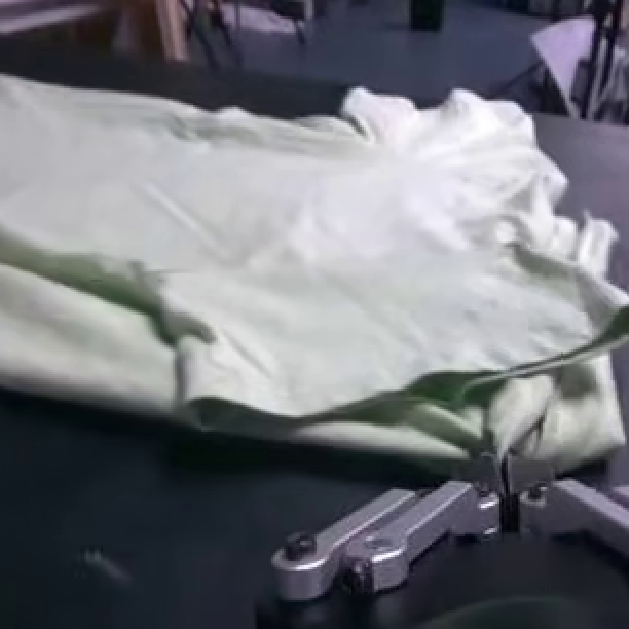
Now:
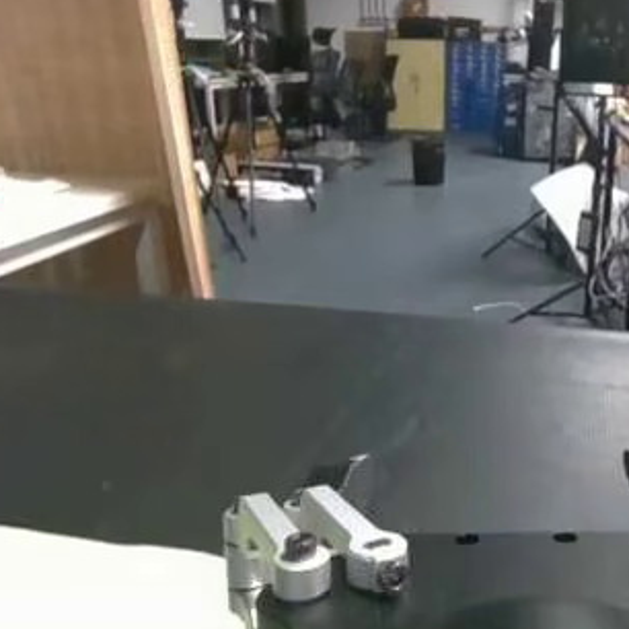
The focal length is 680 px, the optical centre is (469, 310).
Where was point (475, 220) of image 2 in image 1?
[471, 71]
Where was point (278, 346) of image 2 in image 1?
[252, 103]
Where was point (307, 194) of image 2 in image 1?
[297, 27]
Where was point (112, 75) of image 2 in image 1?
out of view
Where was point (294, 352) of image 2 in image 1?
[268, 109]
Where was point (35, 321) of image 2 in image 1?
[5, 64]
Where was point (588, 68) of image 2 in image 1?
out of view
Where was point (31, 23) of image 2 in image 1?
out of view
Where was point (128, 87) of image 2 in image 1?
out of view
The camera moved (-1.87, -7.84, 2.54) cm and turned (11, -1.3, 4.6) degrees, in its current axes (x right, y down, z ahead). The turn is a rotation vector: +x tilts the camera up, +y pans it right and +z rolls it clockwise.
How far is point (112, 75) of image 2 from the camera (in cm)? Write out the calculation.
In image 1: out of view, so can't triangulate
Depth by eye ≈ 144.0 cm
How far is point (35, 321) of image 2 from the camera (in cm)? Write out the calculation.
In image 1: (5, 64)
Lens distortion: too large to triangulate
Depth by eye ≈ 61.6 cm
